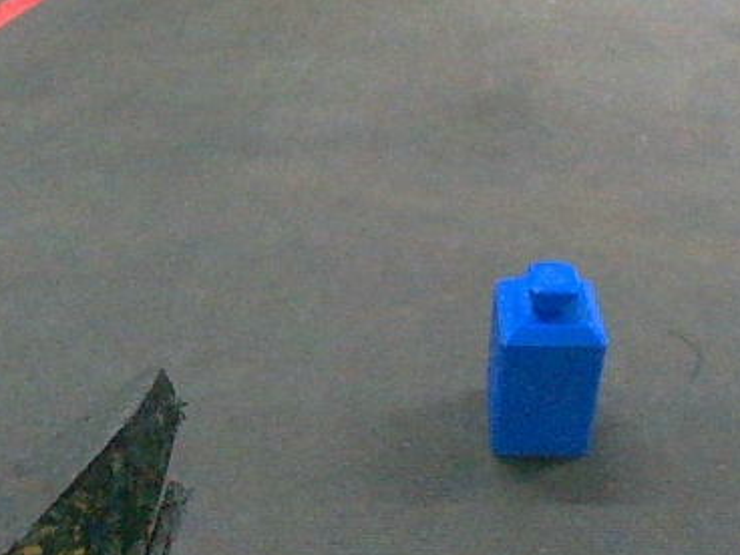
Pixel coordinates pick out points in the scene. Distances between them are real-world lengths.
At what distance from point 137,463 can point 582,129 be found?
2.103 feet

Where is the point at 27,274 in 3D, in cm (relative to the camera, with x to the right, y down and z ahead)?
(-20.6, -0.3, 51.9)

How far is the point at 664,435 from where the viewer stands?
1.269ft

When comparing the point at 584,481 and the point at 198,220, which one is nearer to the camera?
the point at 584,481

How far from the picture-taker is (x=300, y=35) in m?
0.892

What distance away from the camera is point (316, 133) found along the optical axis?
0.680 meters

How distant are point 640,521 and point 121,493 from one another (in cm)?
31.0

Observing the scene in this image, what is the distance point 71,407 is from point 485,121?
41.7 centimetres

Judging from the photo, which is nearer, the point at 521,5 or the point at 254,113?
the point at 254,113

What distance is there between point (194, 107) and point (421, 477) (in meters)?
0.466

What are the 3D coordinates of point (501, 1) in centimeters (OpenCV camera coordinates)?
(16.7, -35.3, 100.5)

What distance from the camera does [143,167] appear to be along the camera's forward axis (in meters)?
0.636

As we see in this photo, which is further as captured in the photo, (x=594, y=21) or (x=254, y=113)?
(x=594, y=21)

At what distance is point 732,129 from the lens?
680 mm

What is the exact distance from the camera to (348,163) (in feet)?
2.084

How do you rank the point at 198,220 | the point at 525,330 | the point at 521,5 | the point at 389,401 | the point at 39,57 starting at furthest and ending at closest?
the point at 521,5
the point at 39,57
the point at 198,220
the point at 389,401
the point at 525,330

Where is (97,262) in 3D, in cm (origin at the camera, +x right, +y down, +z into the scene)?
(-16.8, -1.0, 52.8)

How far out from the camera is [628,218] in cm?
55.5

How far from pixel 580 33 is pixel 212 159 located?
48.6 cm

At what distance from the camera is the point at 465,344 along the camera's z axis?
44.9 cm

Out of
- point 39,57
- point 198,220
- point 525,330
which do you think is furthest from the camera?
point 39,57

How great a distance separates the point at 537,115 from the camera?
706 mm

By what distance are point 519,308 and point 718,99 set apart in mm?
503
